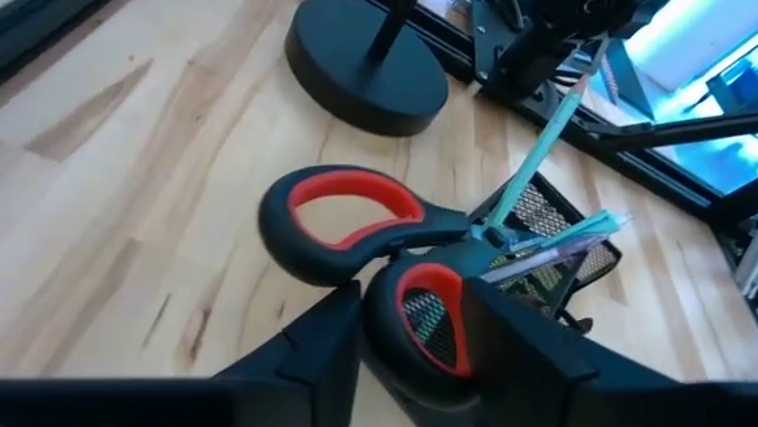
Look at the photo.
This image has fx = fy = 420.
Taken left-right from the claw, the scissors at column 328, row 266 is located 2 centimeters left.
The scissors at column 328, row 266 is at a depth of 10 centimeters.
